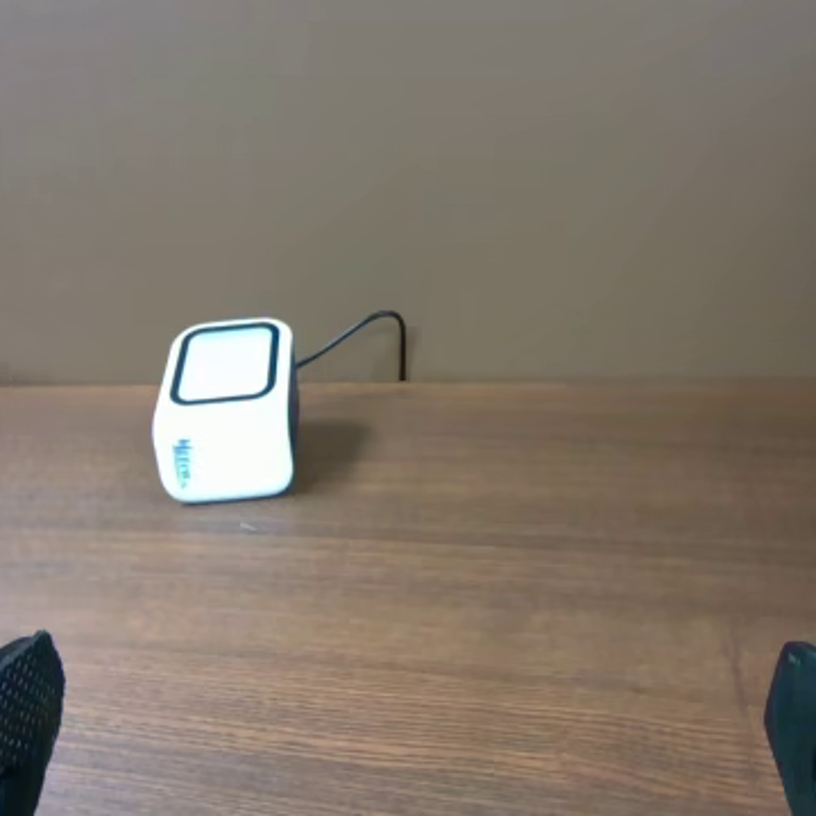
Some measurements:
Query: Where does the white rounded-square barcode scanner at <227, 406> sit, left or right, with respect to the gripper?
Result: left
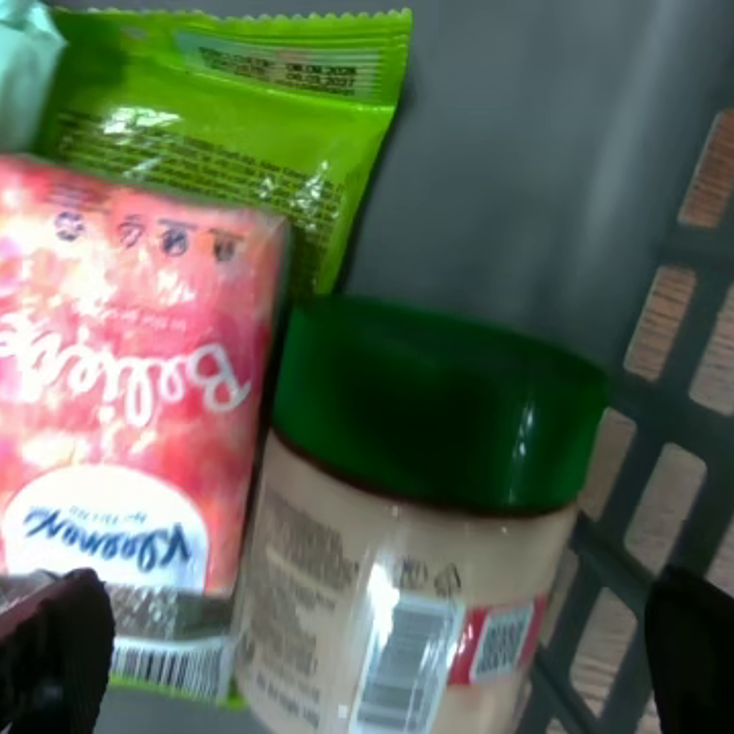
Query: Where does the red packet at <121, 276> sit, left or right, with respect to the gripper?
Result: left
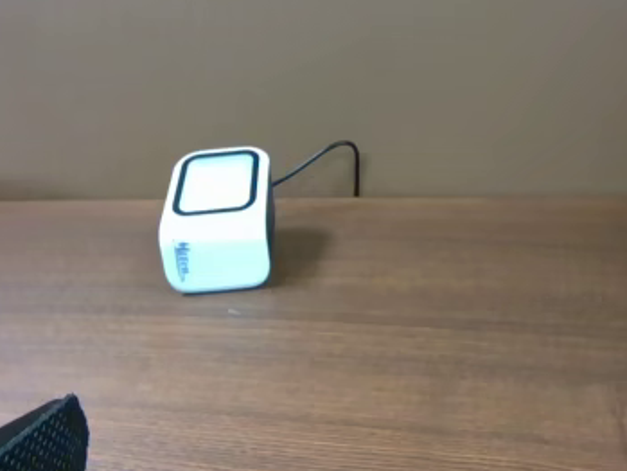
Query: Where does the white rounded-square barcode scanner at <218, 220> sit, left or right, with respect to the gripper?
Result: left
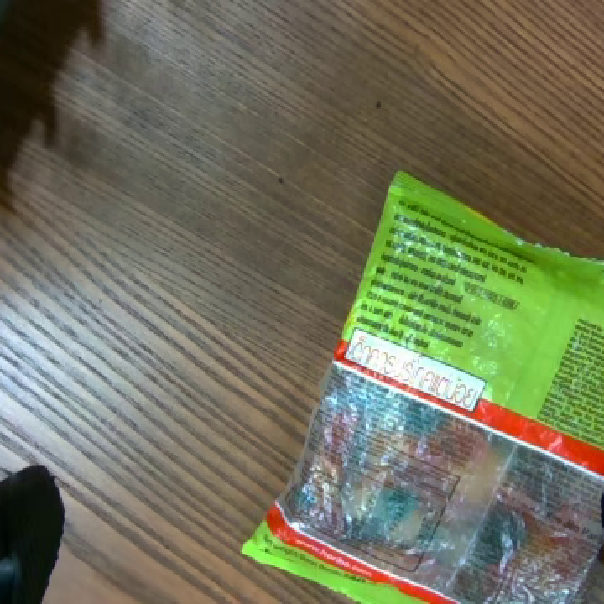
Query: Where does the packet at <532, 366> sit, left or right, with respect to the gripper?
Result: right
